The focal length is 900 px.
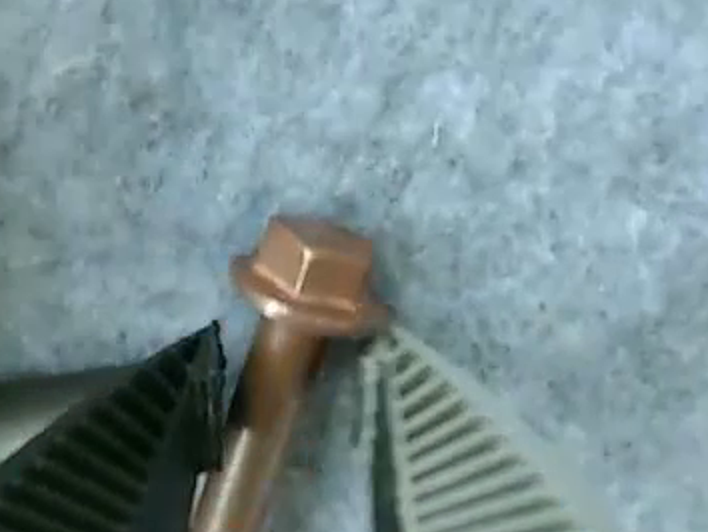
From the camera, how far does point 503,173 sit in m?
0.118

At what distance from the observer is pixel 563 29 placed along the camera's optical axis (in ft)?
0.361

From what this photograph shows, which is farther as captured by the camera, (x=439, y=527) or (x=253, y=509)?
(x=253, y=509)

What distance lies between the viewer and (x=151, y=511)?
0.321 ft

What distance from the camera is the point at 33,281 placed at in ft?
0.406

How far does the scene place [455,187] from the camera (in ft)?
0.390

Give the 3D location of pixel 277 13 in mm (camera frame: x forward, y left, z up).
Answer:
(109, 9, 31)

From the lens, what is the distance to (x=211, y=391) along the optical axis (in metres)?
0.115

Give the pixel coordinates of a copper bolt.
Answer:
(307, 275)

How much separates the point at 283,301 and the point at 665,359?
0.056 m

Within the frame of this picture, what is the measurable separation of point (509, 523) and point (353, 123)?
0.169 ft

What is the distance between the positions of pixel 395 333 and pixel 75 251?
45mm

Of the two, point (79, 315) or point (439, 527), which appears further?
point (79, 315)

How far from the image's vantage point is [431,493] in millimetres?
95

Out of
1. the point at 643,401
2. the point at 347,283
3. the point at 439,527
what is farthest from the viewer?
the point at 643,401

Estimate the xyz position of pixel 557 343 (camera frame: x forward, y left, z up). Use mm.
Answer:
(129, -28, -10)

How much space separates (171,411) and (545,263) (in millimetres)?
53

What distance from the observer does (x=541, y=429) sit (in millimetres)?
135
